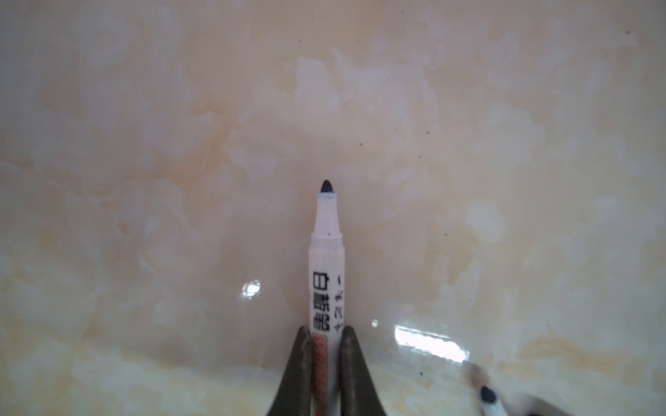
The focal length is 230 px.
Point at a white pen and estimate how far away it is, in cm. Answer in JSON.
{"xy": [327, 249], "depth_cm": 8.0}
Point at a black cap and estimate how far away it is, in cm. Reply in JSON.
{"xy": [489, 397], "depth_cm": 8.9}
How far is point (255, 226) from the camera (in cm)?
9.3
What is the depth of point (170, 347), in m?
0.10
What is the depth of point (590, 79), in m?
0.08
